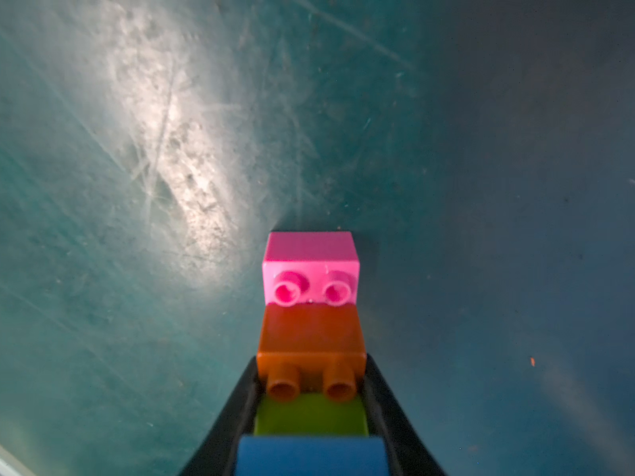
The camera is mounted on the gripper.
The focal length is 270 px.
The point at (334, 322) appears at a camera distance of 3.2 inches.
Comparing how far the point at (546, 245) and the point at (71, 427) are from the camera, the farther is the point at (71, 427).
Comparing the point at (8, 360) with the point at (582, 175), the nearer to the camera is the point at (582, 175).
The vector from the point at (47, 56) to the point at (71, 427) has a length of 7.1 inches.
